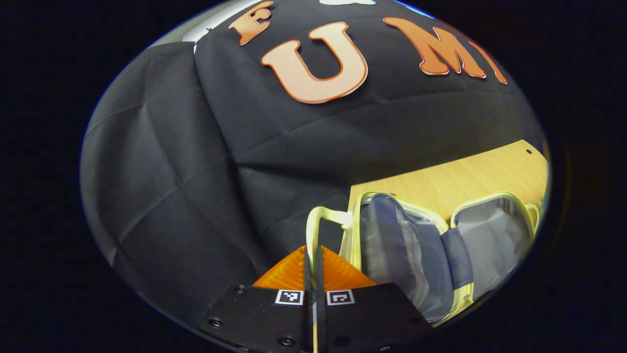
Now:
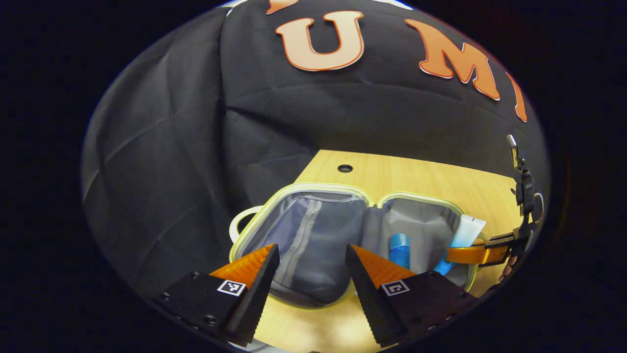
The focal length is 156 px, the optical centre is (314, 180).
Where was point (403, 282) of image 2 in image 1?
on the gripper
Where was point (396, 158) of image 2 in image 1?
[430, 170]
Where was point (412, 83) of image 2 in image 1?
[422, 89]
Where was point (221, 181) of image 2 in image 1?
[256, 246]
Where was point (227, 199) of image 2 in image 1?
[268, 263]
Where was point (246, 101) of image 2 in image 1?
[257, 153]
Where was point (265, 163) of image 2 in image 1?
[299, 216]
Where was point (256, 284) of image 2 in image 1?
on the gripper
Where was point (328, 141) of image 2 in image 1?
[358, 175]
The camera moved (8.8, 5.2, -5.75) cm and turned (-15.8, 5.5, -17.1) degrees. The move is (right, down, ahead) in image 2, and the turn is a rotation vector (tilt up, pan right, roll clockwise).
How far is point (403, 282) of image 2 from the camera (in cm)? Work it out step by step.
Match in image 1: it moves with the camera, so can't triangulate
Estimated depth: about 5.8 cm
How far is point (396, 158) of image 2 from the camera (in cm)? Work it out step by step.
Match in image 1: (430, 170)
Lens distortion: too large to triangulate
Estimated depth: about 60.1 cm
